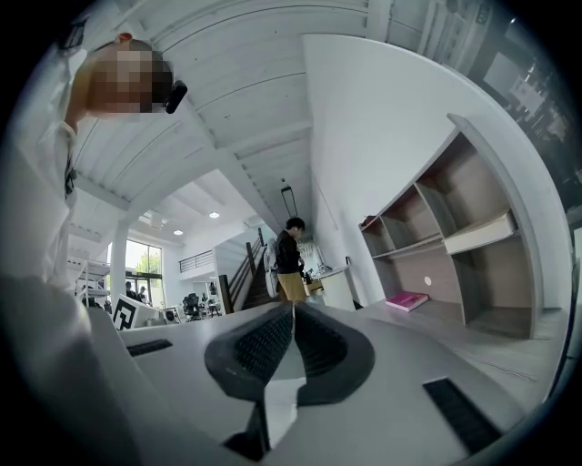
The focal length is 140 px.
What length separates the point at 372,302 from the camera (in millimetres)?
1425

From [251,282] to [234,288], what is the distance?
0.846 metres

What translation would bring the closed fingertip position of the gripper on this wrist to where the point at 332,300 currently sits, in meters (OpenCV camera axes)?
(0.486, 0.742, 1.424)

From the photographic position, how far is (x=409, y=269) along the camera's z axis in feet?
2.257

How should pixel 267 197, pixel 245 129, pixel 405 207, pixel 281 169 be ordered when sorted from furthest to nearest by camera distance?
1. pixel 267 197
2. pixel 281 169
3. pixel 245 129
4. pixel 405 207

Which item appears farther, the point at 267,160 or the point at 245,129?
the point at 267,160

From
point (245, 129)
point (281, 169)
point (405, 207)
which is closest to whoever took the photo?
point (405, 207)

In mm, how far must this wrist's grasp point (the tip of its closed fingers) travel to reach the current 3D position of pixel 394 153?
837

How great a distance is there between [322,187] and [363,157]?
1.343 metres

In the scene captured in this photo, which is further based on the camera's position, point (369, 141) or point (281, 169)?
point (281, 169)

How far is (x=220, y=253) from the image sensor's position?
3.315 metres

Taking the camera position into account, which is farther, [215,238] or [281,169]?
[215,238]

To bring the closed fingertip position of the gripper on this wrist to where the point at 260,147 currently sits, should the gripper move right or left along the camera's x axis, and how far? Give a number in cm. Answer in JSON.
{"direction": "left", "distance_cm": 47.4}

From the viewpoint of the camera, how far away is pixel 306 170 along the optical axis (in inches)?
100.61

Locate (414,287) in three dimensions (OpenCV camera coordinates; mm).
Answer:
(759, 327, 662)

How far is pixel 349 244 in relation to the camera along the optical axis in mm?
1743

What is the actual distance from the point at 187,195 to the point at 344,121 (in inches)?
179.59

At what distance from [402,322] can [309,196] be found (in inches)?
127.90

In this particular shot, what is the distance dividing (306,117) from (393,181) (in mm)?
1489

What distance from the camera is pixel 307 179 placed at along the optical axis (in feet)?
9.270

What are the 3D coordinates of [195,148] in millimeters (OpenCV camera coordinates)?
(-1241, -1106, 1382)

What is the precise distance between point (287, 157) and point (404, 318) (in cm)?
247.5

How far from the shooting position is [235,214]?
515.6 centimetres

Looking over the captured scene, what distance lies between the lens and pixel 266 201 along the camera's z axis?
3.156 metres

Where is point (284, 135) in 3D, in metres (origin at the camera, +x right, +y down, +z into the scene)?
(-0.122, -1.447, 1.738)

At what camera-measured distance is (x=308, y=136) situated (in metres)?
1.849

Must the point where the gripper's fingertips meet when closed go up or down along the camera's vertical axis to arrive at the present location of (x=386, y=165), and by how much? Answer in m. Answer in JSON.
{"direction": "up", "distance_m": 0.449}
